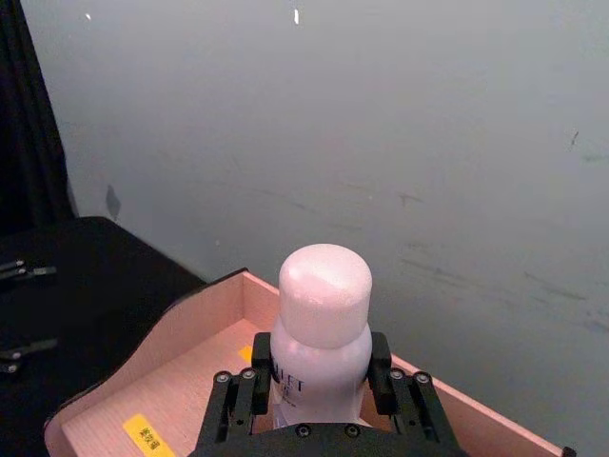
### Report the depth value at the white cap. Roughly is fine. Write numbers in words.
Thirteen centimetres.

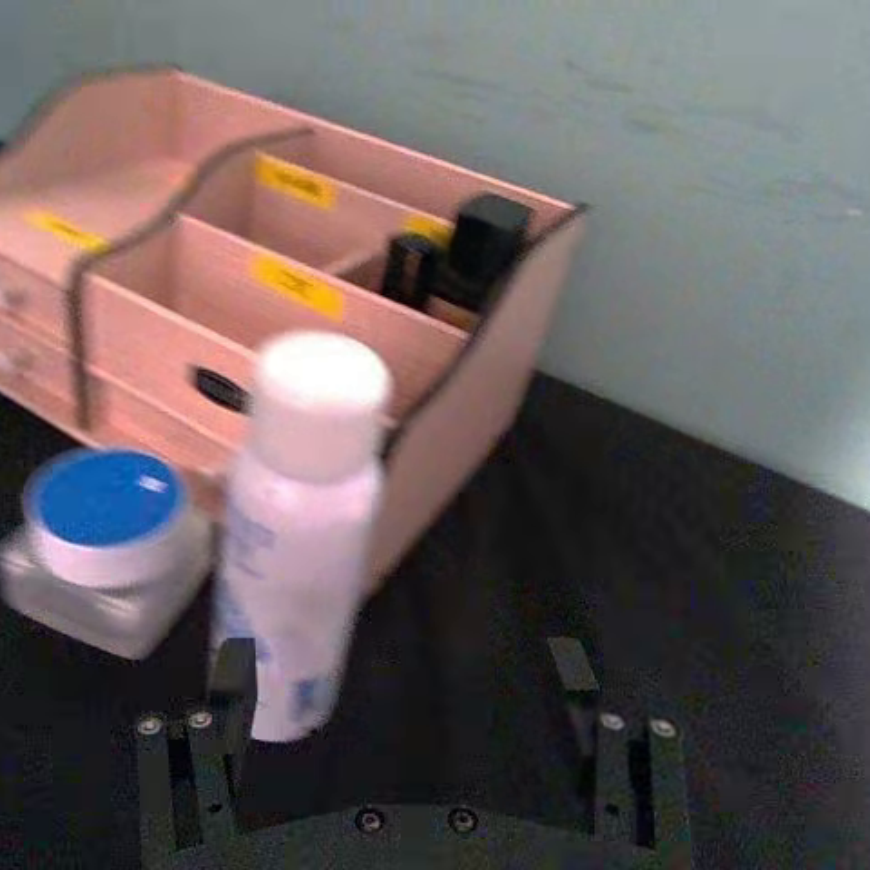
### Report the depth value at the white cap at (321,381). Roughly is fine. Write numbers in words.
Seventeen centimetres.

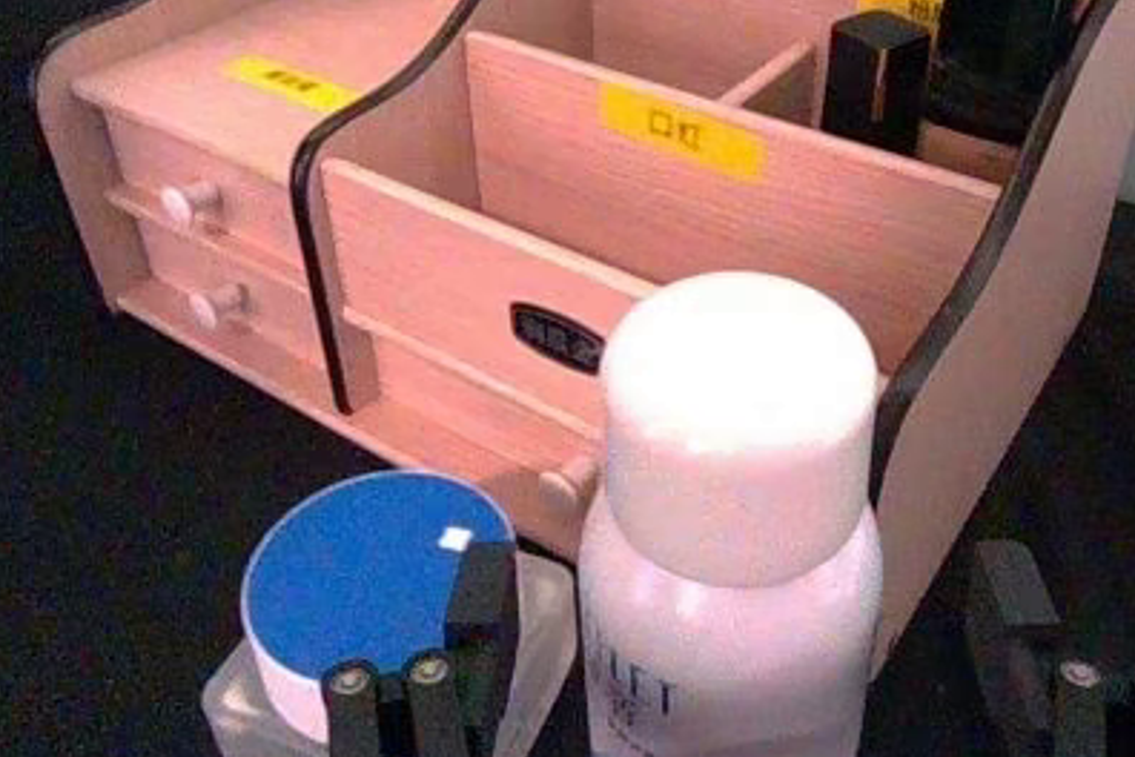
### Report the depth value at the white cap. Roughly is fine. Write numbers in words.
Fourteen centimetres.

